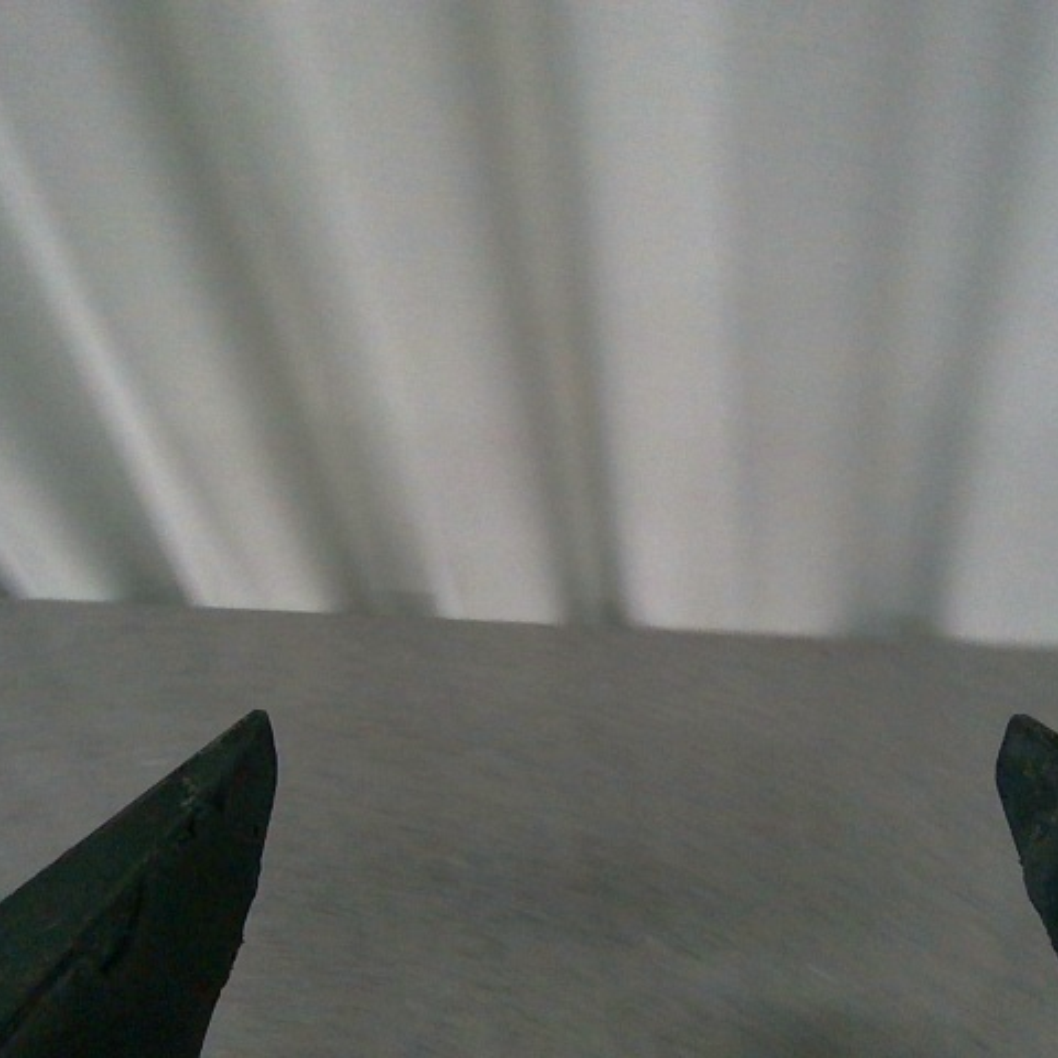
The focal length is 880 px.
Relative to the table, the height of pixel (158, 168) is 0.311 metres.
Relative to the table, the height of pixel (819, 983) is 0.000 metres.
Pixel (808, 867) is 0.000 metres above the table.
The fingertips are 0.306 metres off the table.
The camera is 0.383 metres above the table.
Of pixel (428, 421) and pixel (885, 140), pixel (428, 421) is lower.
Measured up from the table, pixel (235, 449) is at 0.143 metres.
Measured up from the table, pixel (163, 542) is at 0.074 metres.
